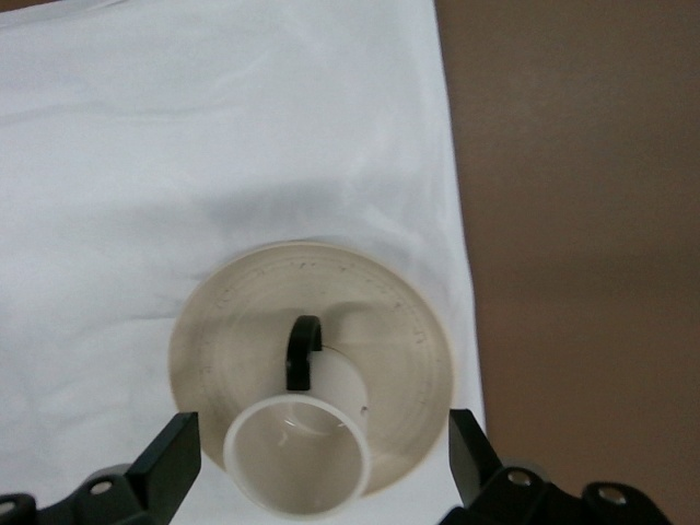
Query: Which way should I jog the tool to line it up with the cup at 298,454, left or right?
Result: Left for the cup at 298,454.
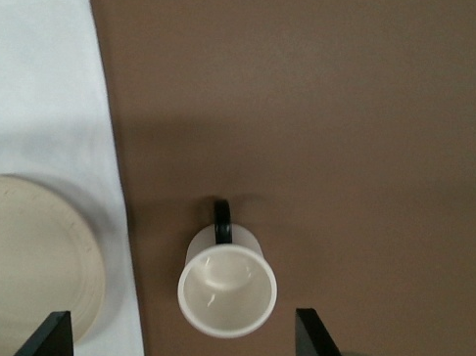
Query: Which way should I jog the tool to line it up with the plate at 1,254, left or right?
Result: Left for the plate at 1,254.
